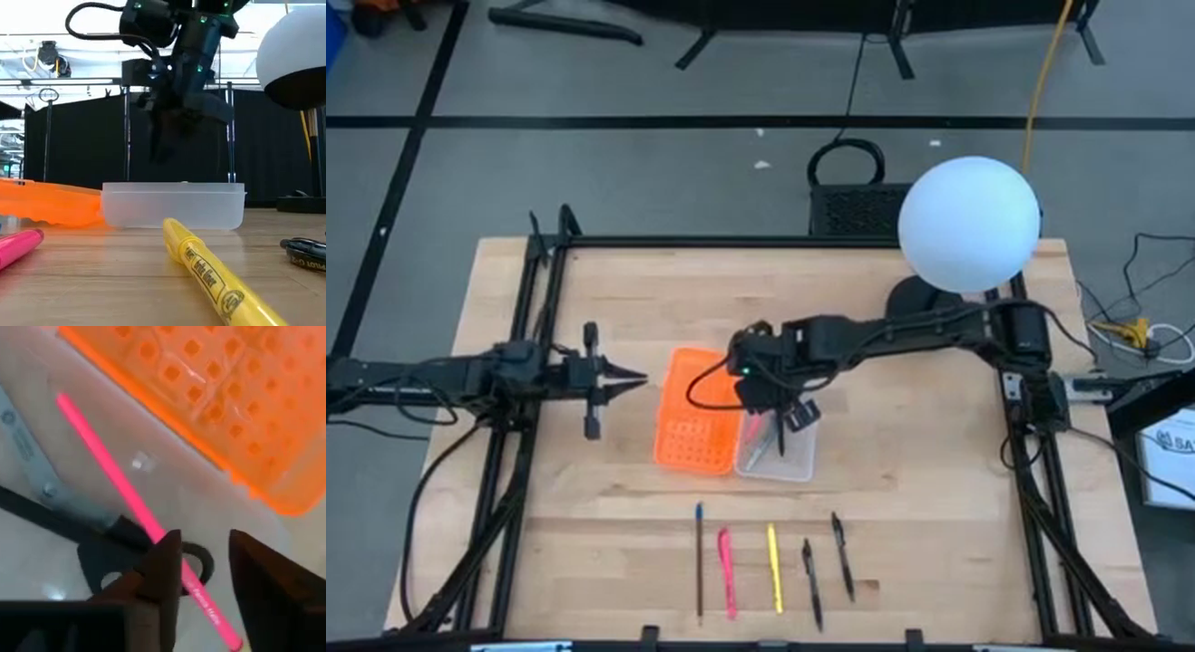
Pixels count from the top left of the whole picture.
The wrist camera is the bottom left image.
Are my finger tips less than 5 cm off from the pink pen seen at [119, 480]? Answer yes or no. -> No
